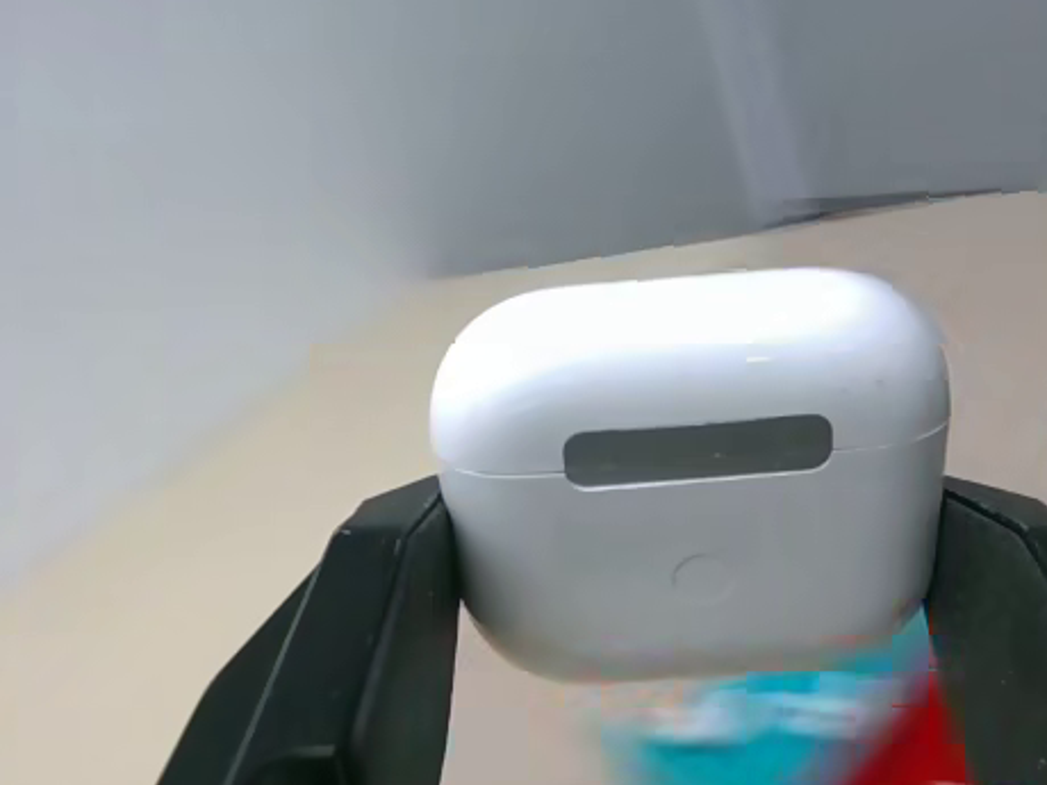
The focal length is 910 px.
Query: How far into the scene is the white case, counting from the camera? Report lengths in m.
Result: 0.085
Query: Estimate the white case's real width, not how big it looks in the image. Report lengths in m.
Result: 0.048
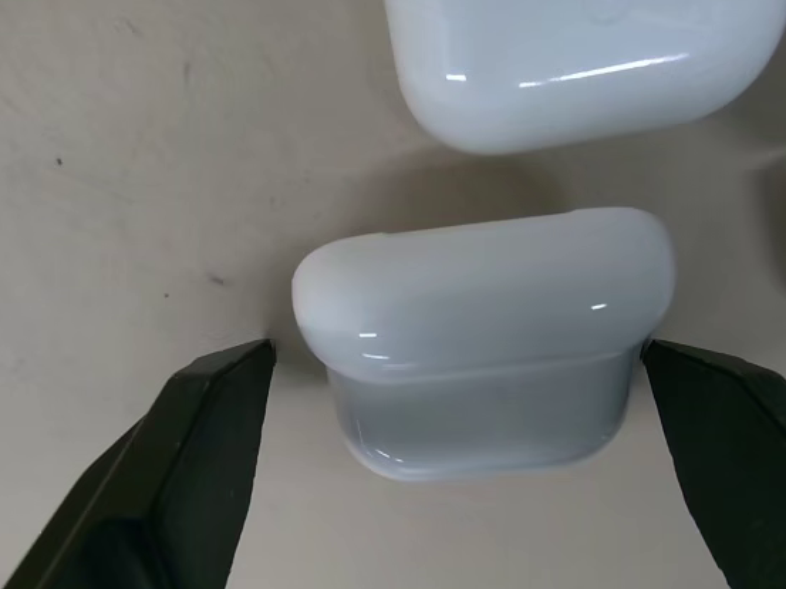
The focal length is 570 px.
Query: How far into the scene is the glossy white case seen at (x=479, y=346), counting from the camera? Report lengths in m.
Result: 0.073
Query: Estimate the glossy white case seen at (x=479, y=346)'s real width, not how big it looks in the image. Report lengths in m.
Result: 0.043
